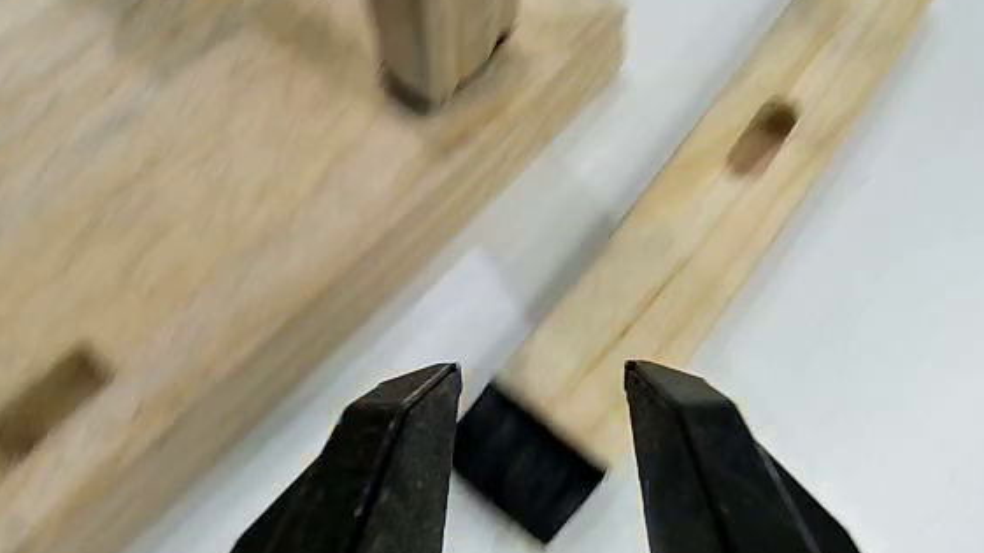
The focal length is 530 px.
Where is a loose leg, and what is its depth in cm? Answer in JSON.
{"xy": [728, 227], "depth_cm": 14.6}
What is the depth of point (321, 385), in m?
0.146
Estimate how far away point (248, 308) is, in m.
0.129
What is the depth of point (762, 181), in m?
0.150
